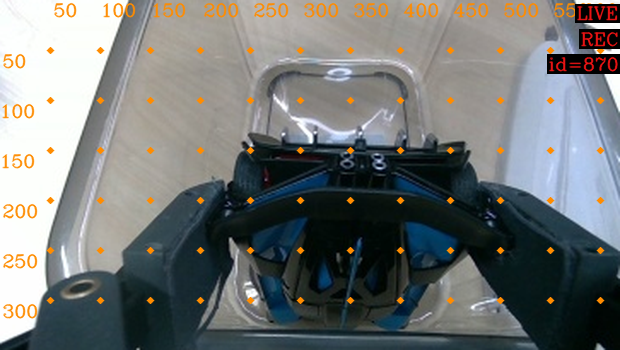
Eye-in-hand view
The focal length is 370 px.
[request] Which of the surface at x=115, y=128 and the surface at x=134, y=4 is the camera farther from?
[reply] the surface at x=134, y=4
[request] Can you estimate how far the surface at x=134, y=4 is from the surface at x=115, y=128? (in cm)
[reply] 5.5 cm
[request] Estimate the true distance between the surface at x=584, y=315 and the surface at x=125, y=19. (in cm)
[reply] 16.1 cm
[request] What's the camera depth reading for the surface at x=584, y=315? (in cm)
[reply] 6.2 cm
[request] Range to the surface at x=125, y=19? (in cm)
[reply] 13.9 cm
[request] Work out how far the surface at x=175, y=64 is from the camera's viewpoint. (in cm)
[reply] 29.8 cm
